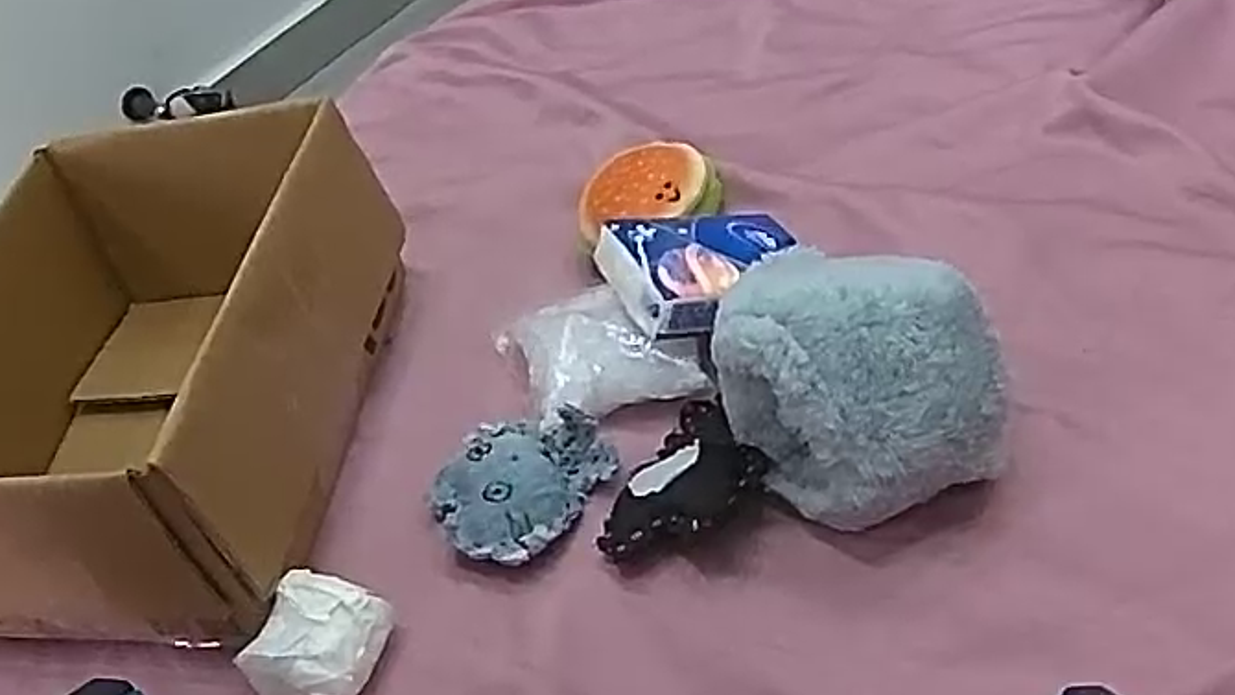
In terms of actual size, which is smaller: the small grey-blue cloth located at (867, 365) or the cardboard box located at (109, 432)?
the small grey-blue cloth
Getting the small grey-blue cloth located at (867, 365) to the blue tissue pack means moving it which way on screen, right or left?
left
relative to the blue tissue pack, is the cardboard box located at (109, 432) down or up in the photo
down
